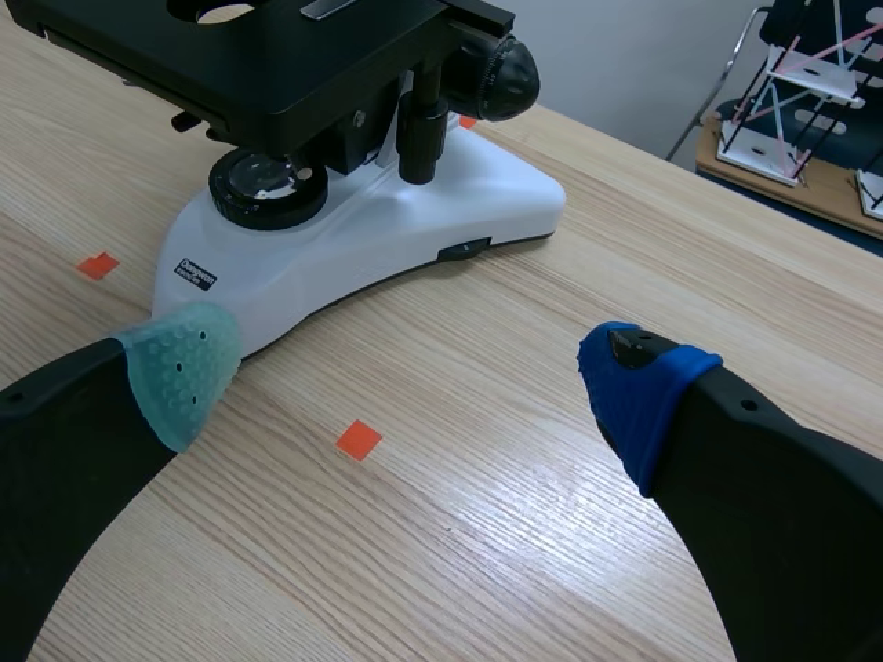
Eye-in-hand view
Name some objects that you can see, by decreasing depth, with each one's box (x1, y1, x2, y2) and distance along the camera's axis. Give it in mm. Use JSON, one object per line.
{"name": "orange tape square", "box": [77, 252, 120, 280], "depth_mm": 354}
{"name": "orange tape square", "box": [337, 421, 382, 461], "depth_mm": 309}

